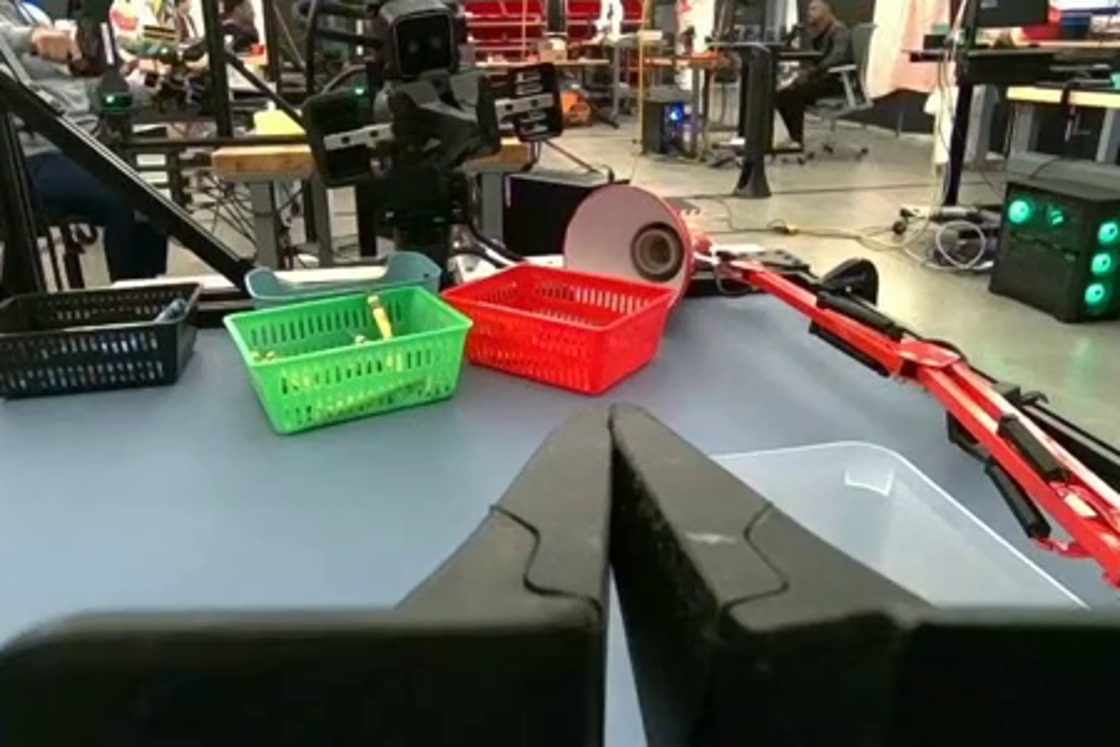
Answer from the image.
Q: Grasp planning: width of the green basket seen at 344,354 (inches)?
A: Around 5.7 inches.
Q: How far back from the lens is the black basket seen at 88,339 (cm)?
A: Around 58.2 centimetres.
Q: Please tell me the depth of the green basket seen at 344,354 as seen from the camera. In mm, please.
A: Around 519 millimetres.
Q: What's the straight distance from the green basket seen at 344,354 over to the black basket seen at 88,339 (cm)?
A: Around 20.9 centimetres.
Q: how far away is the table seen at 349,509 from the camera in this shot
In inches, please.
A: Around 17.5 inches.
